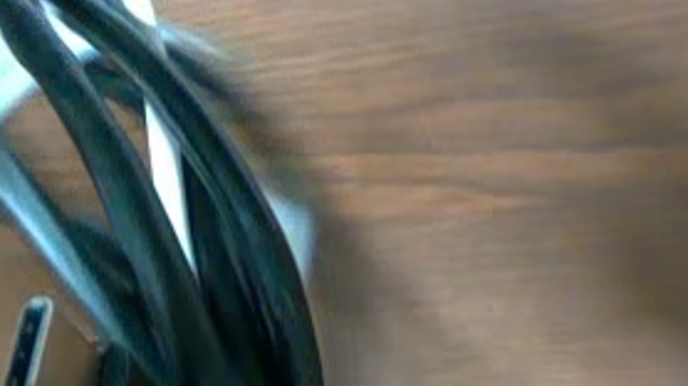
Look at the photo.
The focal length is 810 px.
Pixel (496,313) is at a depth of 32.4 cm.
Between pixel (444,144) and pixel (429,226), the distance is 3.8 cm.
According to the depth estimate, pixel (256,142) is 38.4 cm from the camera.
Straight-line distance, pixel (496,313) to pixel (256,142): 13.8 cm.
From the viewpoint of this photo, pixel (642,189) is 33.3 cm away.
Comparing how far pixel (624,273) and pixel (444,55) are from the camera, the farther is pixel (444,55).
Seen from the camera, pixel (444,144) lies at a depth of 36.0 cm.
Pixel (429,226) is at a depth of 34.6 cm.
